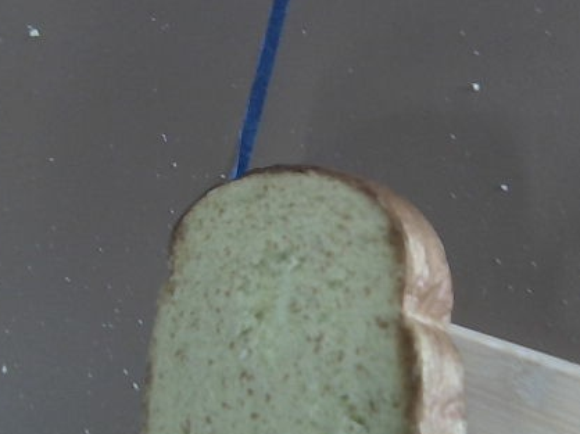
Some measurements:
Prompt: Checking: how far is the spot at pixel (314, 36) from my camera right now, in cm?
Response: 30.3 cm

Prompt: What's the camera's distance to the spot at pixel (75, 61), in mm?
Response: 399 mm

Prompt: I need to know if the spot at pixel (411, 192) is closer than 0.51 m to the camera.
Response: Yes

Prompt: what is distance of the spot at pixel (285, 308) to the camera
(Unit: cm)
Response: 16.1 cm

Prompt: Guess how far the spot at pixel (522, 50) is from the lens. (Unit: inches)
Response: 9.7 in

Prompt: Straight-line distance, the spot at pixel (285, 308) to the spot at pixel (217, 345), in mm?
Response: 24 mm

